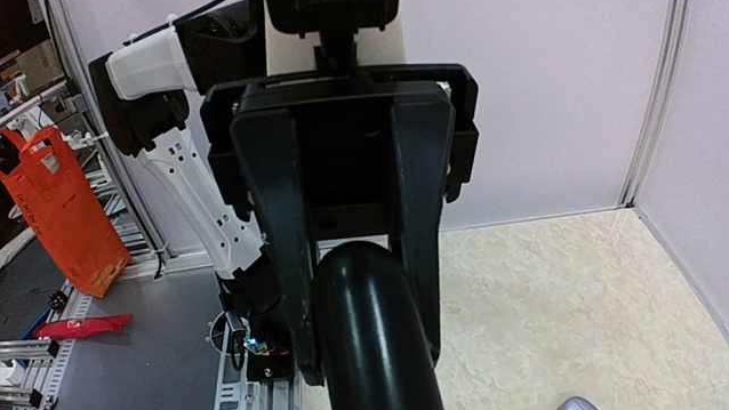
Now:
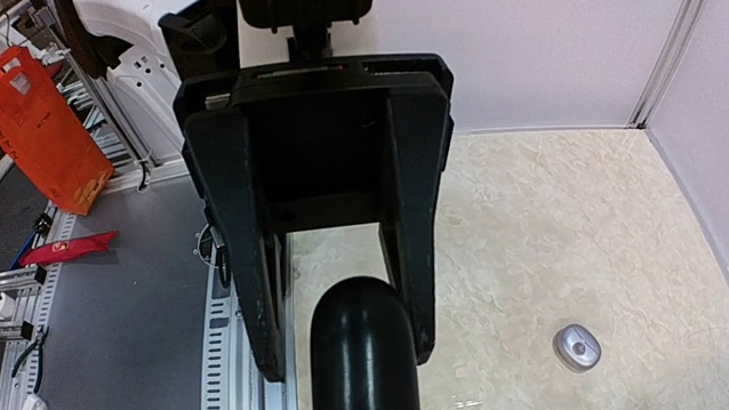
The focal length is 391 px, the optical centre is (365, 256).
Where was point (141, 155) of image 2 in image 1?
[157, 246]
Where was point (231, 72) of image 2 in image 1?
moved
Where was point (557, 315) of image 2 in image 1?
[557, 390]
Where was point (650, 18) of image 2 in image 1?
[627, 100]
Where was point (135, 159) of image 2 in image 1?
[152, 249]
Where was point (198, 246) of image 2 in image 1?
[210, 333]
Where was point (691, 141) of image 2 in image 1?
[677, 210]
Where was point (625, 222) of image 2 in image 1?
[619, 296]
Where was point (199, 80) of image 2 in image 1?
moved
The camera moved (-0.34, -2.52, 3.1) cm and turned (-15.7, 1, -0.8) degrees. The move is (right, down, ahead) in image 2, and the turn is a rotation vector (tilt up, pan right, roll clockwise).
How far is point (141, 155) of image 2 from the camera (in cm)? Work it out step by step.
Match in image 1: (157, 246)
Lens distortion: too large to triangulate
Estimated depth ≈ 63.5 cm
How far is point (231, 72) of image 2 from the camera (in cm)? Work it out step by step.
Match in image 1: it moved, so can't triangulate
Estimated depth ≈ 12.9 cm
